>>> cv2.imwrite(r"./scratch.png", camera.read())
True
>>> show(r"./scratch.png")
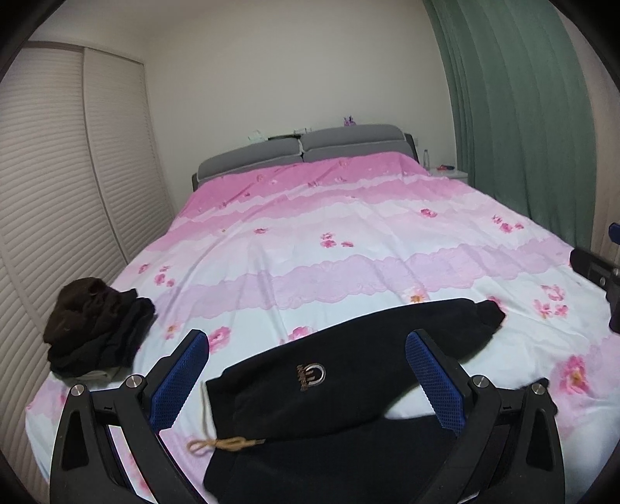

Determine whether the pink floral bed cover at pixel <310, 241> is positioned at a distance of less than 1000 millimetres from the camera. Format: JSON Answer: {"answer": true}
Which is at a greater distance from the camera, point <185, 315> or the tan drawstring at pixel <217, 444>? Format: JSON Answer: {"answer": "point <185, 315>"}
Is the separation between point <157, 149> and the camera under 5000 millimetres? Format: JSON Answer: {"answer": true}
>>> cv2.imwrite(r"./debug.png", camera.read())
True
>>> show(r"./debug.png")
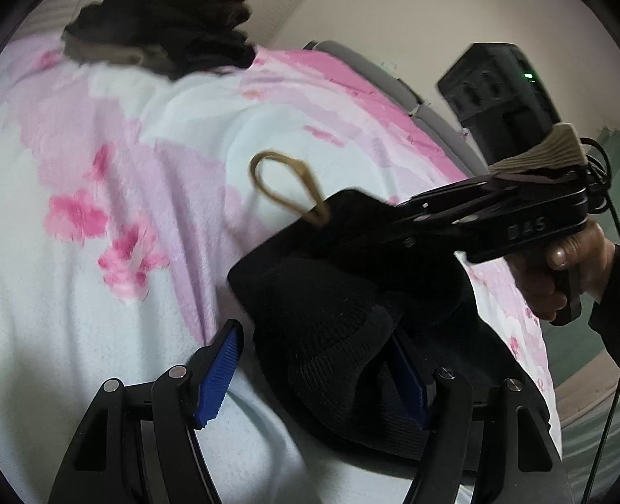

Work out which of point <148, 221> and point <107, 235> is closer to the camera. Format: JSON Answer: {"answer": "point <107, 235>"}
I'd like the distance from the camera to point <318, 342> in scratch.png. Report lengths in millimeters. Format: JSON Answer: {"answer_mm": 370}
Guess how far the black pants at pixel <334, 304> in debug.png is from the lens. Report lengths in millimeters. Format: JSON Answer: {"answer_mm": 99}
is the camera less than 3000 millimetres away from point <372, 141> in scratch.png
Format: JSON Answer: {"answer": true}
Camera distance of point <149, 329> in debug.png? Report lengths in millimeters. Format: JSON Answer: {"answer_mm": 83}
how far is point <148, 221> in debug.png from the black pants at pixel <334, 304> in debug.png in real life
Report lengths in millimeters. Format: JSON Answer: {"answer_mm": 109}
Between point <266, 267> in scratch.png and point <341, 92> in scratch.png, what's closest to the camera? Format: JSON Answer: {"answer": "point <266, 267> in scratch.png"}
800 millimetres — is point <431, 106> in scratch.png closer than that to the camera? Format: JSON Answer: {"answer": false}
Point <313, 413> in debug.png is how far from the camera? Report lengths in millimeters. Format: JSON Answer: {"answer_mm": 89}
